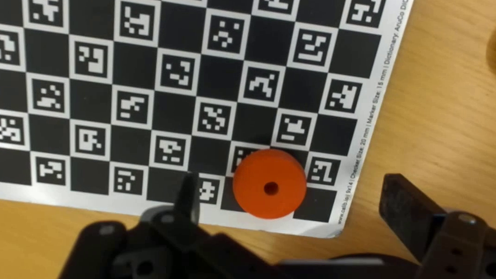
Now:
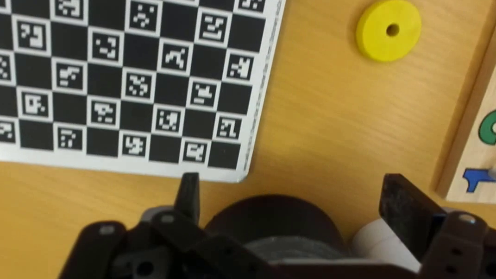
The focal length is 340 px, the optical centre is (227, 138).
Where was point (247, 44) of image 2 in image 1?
[354, 68]
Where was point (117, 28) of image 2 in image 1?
[193, 49]
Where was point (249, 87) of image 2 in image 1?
[353, 121]
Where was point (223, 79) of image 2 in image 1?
[320, 112]
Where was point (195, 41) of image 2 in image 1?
[288, 65]
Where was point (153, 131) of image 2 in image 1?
[228, 174]
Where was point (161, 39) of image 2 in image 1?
[246, 62]
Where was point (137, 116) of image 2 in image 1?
[210, 155]
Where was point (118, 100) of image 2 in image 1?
[188, 136]
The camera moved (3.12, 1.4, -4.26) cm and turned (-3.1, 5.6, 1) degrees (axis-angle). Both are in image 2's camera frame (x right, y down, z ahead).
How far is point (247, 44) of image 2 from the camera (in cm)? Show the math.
In image 1: (354, 68)
Lens distortion: small
With the camera's turn undone = (354, 68) rotated by (3.1, -5.6, -1) degrees = (317, 49)
Shift in x = 317 - 247 = 70 px
Pixels from centre = 317 - 227 = 90 px
Depth = (focal length * move right - pixels from centre * move ahead) / shift = (340 * 3.12 - 90 * (-4.26)) / 70 = (1060.8 - (-383.4)) / 70 = 1444.2 / 70 = 20.6 cm
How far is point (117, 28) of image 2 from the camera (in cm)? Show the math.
In image 1: (193, 49)
Lens distortion: small
With the camera's turn undone = (193, 49) rotated by (3.1, -5.6, -1) degrees = (156, 28)
Shift in x = 156 - 117 = 39 px
Pixels from centre = 156 - 227 = -71 px
Depth = (focal length * move right - pixels from centre * move ahead) / shift = (340 * 3.12 - (-71) * (-4.26)) / 39 = (1060.8 - 302.46) / 39 = 758.34 / 39 = 19.4 cm
